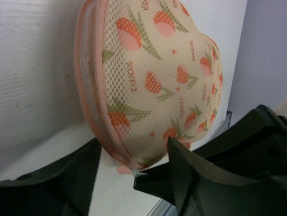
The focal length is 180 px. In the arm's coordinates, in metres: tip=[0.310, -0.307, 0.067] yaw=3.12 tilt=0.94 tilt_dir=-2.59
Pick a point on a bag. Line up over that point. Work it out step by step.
Bag: at (152, 76)
Spot straight below the gripper: (137, 138)
Offset right in the image ≈ 0.015 m
Offset up in the image ≈ 0.050 m
Image right, in the arm's axes = (cos(yaw), sin(yaw)) = (cos(3.12), sin(3.12)) = (-1.000, 0.022)
Image up, in the arm's axes = (-sin(yaw), cos(yaw)) = (-0.022, -1.000)
Move = offset right × image right + offset up × image up = 0.015 × (-1.000, 0.022) + 0.050 × (-0.022, -1.000) = (-0.016, -0.050) m
Target = tip + move = (0.310, -0.307) + (-0.016, -0.050) = (0.294, -0.357) m
Distance to move = √((-0.016)² + (-0.050)²) = 0.052 m
Lined up before moving (within 0.02 m)? 0.052 ≥ 0.02, so no
